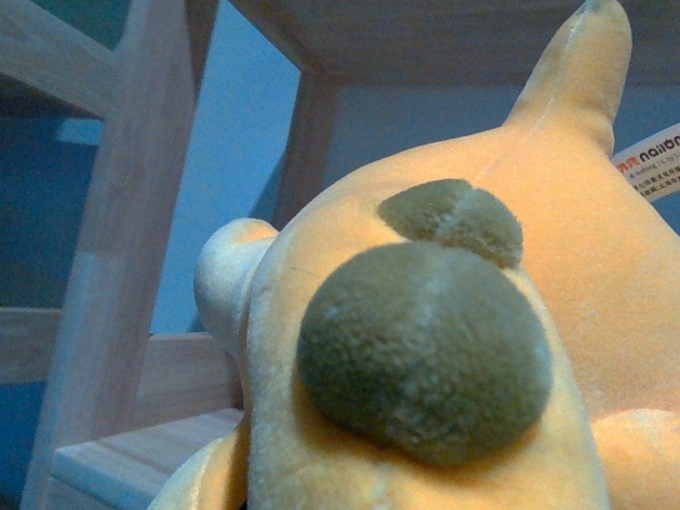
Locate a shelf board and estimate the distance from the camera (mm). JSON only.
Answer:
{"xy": [416, 8], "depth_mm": 431}

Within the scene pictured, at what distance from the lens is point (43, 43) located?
0.55m

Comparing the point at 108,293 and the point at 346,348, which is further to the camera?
the point at 108,293

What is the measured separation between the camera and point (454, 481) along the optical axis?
0.06 meters

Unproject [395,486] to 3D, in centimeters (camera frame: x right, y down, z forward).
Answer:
(0.7, 2.8, 6.0)

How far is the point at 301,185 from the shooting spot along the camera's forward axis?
0.57 m

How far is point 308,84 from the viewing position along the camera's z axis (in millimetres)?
561

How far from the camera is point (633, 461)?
10.1 centimetres

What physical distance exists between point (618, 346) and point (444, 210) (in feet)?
0.24

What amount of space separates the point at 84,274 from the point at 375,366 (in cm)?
31.8

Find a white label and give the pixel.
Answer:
(679, 155)

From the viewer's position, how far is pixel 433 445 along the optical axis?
0.197ft

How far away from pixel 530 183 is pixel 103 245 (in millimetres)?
292

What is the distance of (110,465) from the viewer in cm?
31.4

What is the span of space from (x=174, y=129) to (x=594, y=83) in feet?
0.99

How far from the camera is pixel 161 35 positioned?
13.94 inches

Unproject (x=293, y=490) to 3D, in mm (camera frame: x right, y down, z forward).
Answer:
(-6, 31, 65)

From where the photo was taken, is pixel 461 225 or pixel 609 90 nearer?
pixel 461 225

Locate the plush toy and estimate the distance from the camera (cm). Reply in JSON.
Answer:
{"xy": [466, 370], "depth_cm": 6.0}

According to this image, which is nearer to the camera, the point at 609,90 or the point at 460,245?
the point at 460,245
